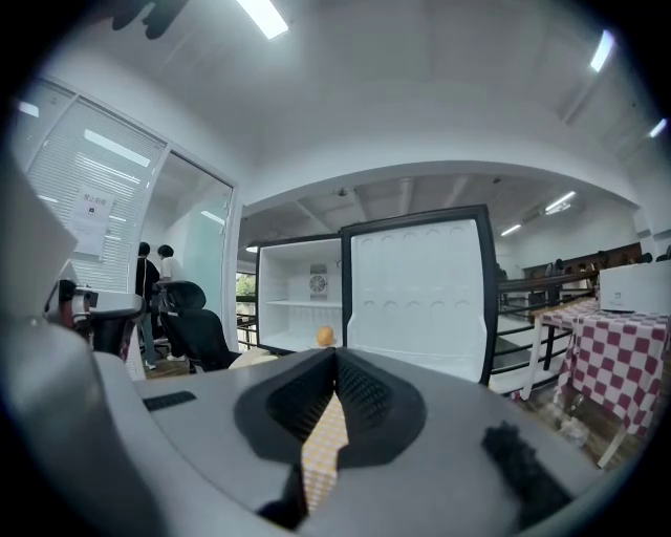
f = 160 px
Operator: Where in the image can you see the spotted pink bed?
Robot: No spotted pink bed in view, so I can't say.
Operator: Okay, point (x=463, y=367) versus the orange near (x=324, y=337): which one's closer to the camera? Answer in a sentence.
Robot: Of the two, point (x=463, y=367) and the orange near (x=324, y=337), the one nearest the camera is point (x=463, y=367).
Operator: What's the 3D distance point (x=396, y=324) to point (x=372, y=123)? A rough figure will do. Answer in a sentence.
Robot: Measured point to point, point (x=396, y=324) and point (x=372, y=123) are 209 cm apart.
